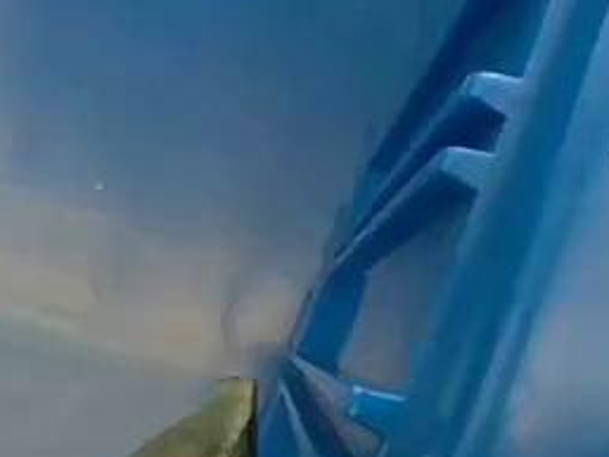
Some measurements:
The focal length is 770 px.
Given 90mm, is the point at (600, 159) nearer the camera than that?
yep
Given 150mm, is the point at (543, 325) nearer the camera than that?
yep
Given 100mm, is the point at (468, 377) nearer the camera than that?
yep
Given 30mm, is the point at (524, 301) nearer the camera than that?
nope
Given 30mm, is the point at (584, 140) nearer the camera than that?
nope
